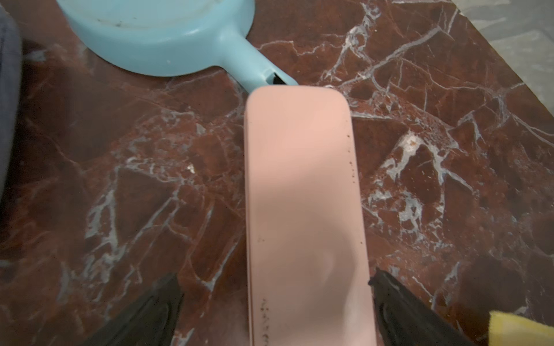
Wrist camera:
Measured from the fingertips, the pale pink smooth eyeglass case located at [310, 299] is 2.5 centimetres away.
